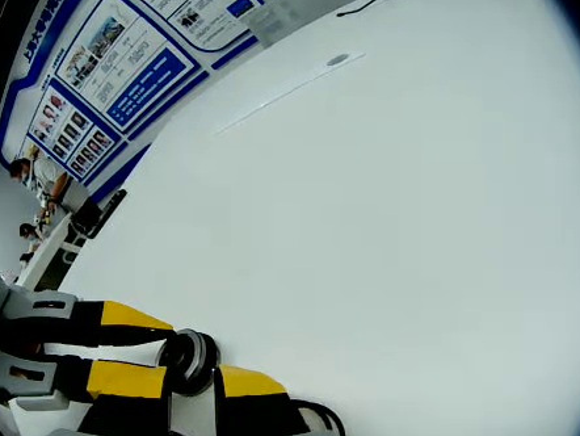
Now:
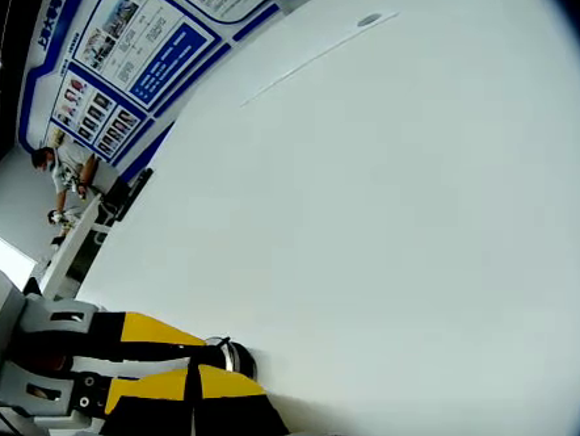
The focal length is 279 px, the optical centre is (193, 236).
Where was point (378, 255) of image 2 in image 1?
[324, 258]
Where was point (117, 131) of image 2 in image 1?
[91, 152]
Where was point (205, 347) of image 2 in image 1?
[173, 332]
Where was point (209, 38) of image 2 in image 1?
[188, 65]
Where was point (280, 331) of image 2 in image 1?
[242, 322]
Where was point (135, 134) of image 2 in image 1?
[109, 156]
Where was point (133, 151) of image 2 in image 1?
[105, 173]
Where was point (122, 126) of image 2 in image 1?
[96, 147]
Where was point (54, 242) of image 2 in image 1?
[22, 258]
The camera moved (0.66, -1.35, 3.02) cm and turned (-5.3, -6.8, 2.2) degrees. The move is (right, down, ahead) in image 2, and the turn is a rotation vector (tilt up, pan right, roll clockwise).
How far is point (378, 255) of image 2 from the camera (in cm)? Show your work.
Match in image 1: (324, 258)
Lens distortion: too large to triangulate
Depth: about 11.3 cm
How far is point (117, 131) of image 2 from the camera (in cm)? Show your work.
Match in image 1: (91, 152)
Lens distortion: too large to triangulate
Depth: about 308.2 cm
